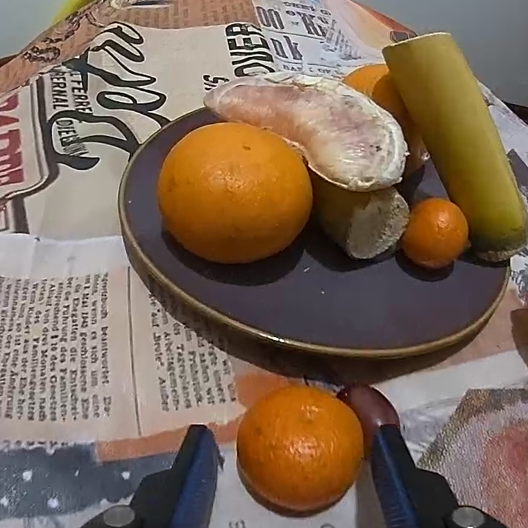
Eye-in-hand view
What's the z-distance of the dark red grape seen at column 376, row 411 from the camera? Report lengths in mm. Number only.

137

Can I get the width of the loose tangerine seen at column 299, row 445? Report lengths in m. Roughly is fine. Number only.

0.04

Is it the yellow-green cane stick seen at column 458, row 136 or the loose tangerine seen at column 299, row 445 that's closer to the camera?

loose tangerine

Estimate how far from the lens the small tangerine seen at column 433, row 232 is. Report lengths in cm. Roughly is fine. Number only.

18

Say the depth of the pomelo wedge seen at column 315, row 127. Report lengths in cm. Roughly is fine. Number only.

17

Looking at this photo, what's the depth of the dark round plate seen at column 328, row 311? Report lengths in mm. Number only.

171

